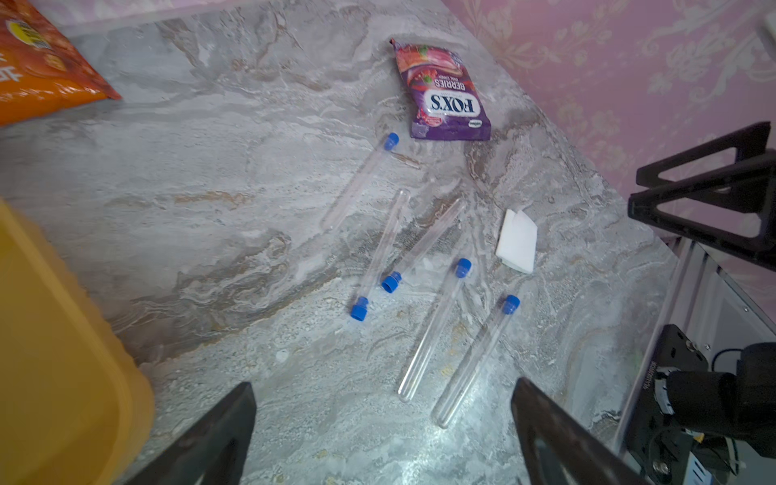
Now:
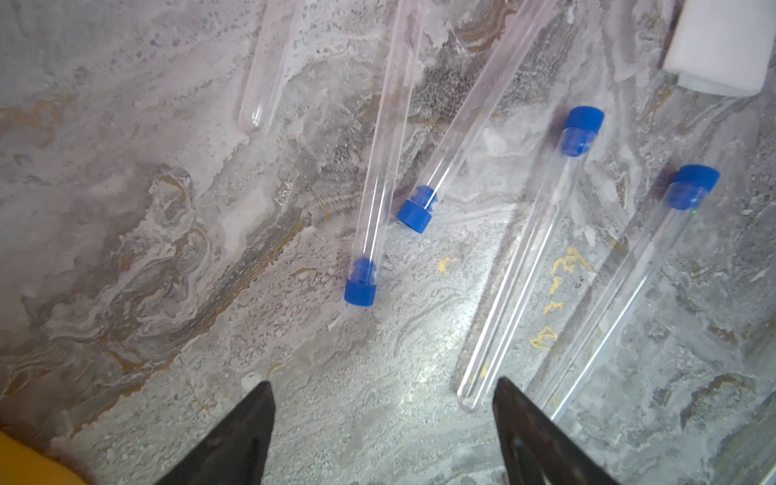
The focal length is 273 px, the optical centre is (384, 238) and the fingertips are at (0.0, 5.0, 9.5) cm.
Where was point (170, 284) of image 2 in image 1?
[260, 286]
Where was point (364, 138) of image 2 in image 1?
[372, 247]
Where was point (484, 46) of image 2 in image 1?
[426, 227]
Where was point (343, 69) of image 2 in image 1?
[369, 219]
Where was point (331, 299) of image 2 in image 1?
[340, 317]
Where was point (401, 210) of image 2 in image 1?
[384, 280]
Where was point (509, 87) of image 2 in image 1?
[434, 244]
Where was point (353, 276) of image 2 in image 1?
[357, 304]
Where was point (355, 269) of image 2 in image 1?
[358, 301]
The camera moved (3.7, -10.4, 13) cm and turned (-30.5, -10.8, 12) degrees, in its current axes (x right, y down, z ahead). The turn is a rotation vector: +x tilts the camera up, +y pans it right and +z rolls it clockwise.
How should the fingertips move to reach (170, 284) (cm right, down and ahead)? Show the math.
Match in image 1: (260, 286)
Lens distortion: small
Corrected for the turn = (260, 286) rotated by (30.5, 10.8, -12) degrees = (313, 158)
Parallax in x = 313 - 170 = 143 px
Pixels from centre = 313 - 384 = -71 px
Depth = (focal length * move right - pixels from centre * move ahead) / parallax = (273 * 3.7 - (-71) * 13) / 143 = (1010.1 - (-923)) / 143 = 1933.1 / 143 = 13.5 cm
Right of the camera ~ -10.7 cm
Down from the camera ~ 2.1 cm
Offset = (right, down, depth) - fingertips = (-10.7, 2.1, 13.5) - (0.0, 5.0, 9.5) = (-10.7, -2.9, 4.0) cm
Between the fingers? no
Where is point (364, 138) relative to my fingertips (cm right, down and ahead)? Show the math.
Match in image 1: (372, 247)
Lens distortion: small, but non-square pixels can throw off triangulation
Depth by eye ~ 14.0 cm
Right of the camera ~ -1.0 cm
Down from the camera ~ -4.8 cm
Offset = (right, down, depth) - fingertips = (-1.0, -4.8, 14.0) - (0.0, 5.0, 9.5) = (-1.0, -9.8, 4.5) cm
Between the fingers? no
